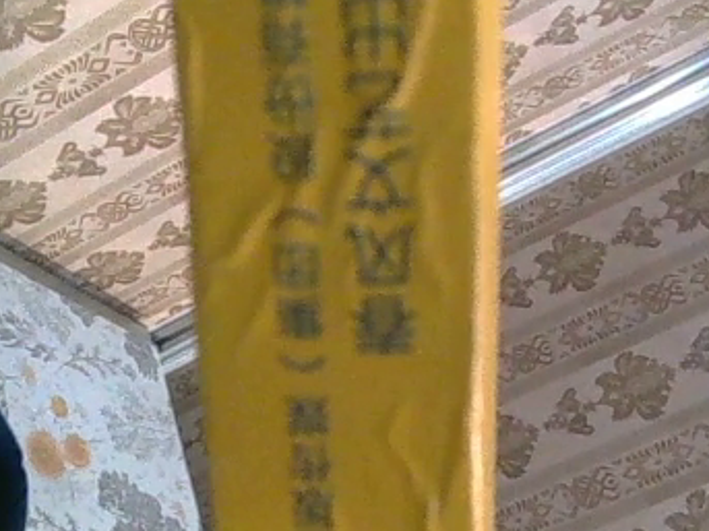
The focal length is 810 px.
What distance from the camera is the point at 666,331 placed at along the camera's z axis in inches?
29.30

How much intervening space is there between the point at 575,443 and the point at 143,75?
0.488 meters

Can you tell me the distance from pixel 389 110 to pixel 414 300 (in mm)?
11

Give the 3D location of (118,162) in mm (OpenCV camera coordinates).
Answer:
(-196, -85, 683)

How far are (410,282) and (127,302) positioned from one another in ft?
2.774

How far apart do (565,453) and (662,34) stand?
0.407m

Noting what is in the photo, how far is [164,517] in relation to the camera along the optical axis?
70.5 cm

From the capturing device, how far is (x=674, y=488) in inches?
27.07

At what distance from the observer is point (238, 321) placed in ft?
0.151

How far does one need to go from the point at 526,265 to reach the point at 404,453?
79.0 centimetres

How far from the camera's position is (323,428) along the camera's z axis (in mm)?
47

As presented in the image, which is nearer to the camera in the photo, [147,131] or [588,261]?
[147,131]

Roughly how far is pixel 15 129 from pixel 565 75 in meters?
0.488

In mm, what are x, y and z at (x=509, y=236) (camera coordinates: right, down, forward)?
(160, -29, 838)

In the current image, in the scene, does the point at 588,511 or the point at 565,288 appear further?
the point at 565,288

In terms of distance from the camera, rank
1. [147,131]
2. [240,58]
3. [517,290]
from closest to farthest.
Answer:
[240,58] → [147,131] → [517,290]

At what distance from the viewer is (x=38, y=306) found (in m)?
0.687

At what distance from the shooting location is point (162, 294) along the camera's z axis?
2.838 ft

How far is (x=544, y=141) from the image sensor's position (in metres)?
0.836

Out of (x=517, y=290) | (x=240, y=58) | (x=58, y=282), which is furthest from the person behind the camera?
(x=517, y=290)

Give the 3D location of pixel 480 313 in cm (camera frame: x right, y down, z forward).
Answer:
(0.7, 0.3, 4.6)

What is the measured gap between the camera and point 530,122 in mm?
821
